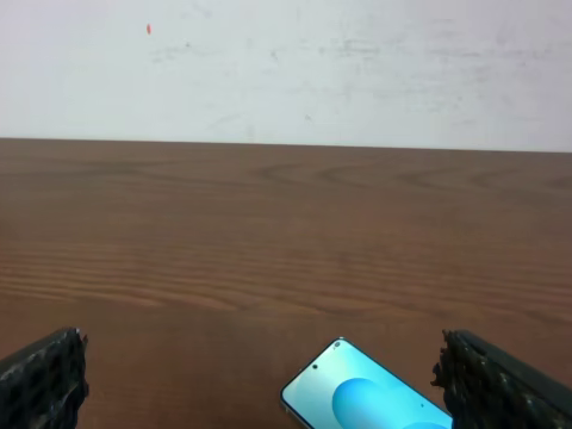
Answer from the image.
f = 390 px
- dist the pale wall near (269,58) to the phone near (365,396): 46 centimetres
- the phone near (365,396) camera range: 25 centimetres
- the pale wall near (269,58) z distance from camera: 55 centimetres
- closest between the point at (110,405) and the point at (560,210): The point at (110,405)
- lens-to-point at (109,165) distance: 53 centimetres
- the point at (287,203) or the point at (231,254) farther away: The point at (287,203)
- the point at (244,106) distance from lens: 58 centimetres
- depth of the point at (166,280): 34 centimetres
